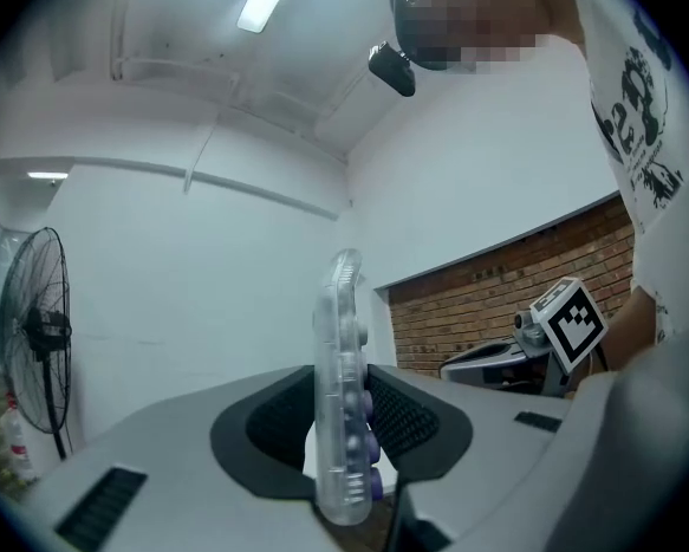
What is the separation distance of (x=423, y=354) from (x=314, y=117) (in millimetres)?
2867

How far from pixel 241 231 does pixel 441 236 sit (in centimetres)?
148.8

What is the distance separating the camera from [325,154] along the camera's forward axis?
2011mm

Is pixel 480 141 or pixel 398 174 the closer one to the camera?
pixel 480 141

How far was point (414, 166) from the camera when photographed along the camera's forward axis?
1502 mm

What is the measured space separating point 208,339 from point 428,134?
246.5 cm

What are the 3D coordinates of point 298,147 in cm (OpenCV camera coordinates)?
(-52.0, -148.1, 175.8)

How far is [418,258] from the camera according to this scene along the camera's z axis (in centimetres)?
135.9

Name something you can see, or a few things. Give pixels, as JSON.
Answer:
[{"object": "calculator", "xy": [343, 393]}]

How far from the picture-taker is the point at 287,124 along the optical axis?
1.740 meters

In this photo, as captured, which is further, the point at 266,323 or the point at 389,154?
the point at 389,154

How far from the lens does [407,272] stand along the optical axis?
4.669 feet

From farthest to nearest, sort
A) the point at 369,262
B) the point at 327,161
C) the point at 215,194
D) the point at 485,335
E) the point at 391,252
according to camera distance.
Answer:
the point at 327,161 → the point at 369,262 → the point at 391,252 → the point at 215,194 → the point at 485,335

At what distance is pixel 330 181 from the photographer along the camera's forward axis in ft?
6.210

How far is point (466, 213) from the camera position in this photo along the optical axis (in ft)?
3.620

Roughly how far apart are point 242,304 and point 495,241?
1.675 m

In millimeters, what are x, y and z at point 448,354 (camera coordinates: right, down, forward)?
(781, 581, 1165)

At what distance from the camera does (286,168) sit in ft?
5.118
